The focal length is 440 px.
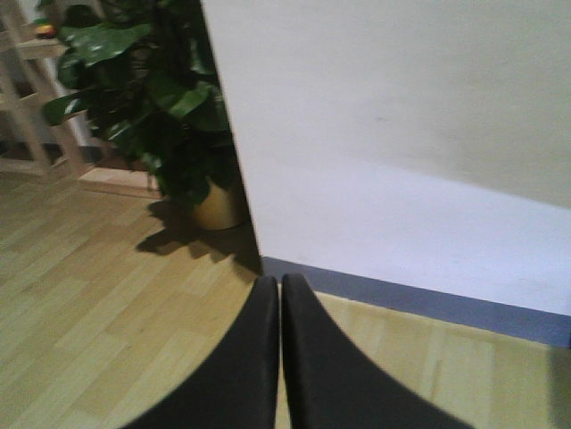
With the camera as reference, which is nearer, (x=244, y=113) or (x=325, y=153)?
(x=325, y=153)

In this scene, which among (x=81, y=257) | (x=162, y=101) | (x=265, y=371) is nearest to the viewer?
(x=265, y=371)

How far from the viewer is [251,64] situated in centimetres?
123.8

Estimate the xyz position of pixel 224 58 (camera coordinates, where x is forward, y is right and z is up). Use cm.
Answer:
(122.6, -13.9, 37.8)

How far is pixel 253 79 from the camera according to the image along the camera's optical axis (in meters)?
1.266

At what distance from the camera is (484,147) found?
2.838 ft

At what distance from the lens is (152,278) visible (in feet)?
6.286

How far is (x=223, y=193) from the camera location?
198.0 centimetres

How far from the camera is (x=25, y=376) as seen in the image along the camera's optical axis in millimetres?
1561

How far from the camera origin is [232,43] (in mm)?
1185

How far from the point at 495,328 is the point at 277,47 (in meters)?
0.849

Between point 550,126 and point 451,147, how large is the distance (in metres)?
0.168

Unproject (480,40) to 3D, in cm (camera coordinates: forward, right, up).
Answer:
(78.8, 36.2, 27.3)

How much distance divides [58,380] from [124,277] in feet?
1.707

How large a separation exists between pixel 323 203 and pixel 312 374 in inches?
38.65

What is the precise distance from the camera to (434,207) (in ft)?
3.140

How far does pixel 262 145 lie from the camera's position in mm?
1031

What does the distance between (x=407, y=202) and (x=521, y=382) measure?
46.2cm

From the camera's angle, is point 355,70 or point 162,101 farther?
point 162,101

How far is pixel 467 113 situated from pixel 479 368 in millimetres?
577

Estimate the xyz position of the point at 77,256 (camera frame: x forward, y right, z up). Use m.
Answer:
(2.189, -0.970, -0.301)

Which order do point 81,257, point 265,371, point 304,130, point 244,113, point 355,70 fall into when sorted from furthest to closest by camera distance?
1. point 81,257
2. point 244,113
3. point 304,130
4. point 355,70
5. point 265,371

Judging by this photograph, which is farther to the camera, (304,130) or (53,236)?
(53,236)
